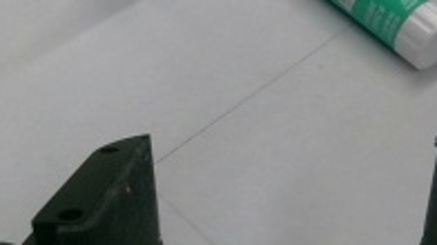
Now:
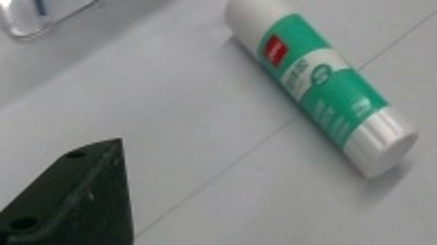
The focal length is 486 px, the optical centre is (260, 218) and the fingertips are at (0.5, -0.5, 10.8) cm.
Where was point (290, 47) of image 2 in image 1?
out of view
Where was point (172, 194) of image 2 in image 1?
[244, 87]
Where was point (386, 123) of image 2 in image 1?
[433, 12]
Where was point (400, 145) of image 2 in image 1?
out of view
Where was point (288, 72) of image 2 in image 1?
out of view
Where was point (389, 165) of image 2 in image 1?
[435, 59]
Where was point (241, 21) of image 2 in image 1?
out of view
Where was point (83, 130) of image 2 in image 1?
[160, 42]
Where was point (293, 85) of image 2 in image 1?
out of view
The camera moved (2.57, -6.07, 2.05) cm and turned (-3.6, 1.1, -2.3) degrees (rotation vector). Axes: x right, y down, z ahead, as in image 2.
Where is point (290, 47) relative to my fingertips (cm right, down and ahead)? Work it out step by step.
In image 1: out of view, so can't triangulate
Depth by eye ≈ 19.0 cm
Right of the camera = (x - centre x) × depth / focal length = (290 - 260) × 19.0 / 486 = 1.2 cm
Down from the camera = (y - centre y) × depth / focal length = (47 - 218) × 19.0 / 486 = -6.7 cm
Offset = (right, down, depth) - fingertips = (1.2, -6.7, 19.0) - (0.5, -0.5, 10.8) = (0.7, -6.2, 8.2) cm
If I closed now, would that point be between the fingertips? no
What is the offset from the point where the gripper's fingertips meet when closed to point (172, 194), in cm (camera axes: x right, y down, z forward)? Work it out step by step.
In image 1: (244, 87)
Lens distortion: small
Without the rotation = (244, 87) rotated by (3.6, -1.1, 2.3) degrees = (240, 53)
Parallax in y = 53 - 194 = -141 px
Pixels from centre = 53 - 218 = -165 px
Depth = (focal length × move down - pixels from centre × move ahead) / parallax = (486 × (-6.07) - (-165) × 2.05) / (-141) = (-2950.02 - (-338.25)) / (-141) = -2611.77 / (-141) = 18.5 cm
Right of the camera = (x - centre x) × depth / focal length = (172 - 260) × 18.5 / 486 = -3.3 cm
Down from the camera = (y - centre y) × depth / focal length = (194 - 218) × 18.5 / 486 = -0.9 cm
Offset = (right, down, depth) - fingertips = (-3.3, -0.9, 18.5) - (0.5, -0.5, 10.8) = (-3.8, -0.4, 7.7) cm
If I closed now, would that point be between the fingertips? no
